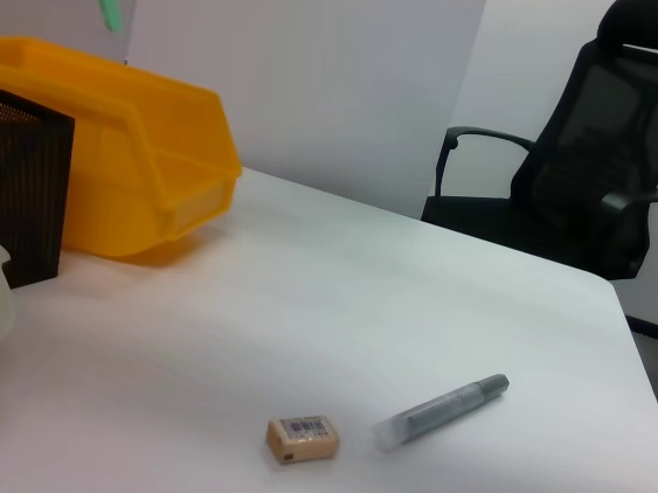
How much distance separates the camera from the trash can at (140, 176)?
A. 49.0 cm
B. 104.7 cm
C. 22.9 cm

A

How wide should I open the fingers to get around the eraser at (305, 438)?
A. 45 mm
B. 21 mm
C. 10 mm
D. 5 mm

B

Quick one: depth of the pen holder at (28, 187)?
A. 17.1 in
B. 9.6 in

A

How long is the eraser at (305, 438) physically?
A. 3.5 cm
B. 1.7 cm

A

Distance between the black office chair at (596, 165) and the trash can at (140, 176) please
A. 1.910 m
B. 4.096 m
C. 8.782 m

A

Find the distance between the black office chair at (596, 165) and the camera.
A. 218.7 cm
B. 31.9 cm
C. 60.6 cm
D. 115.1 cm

A

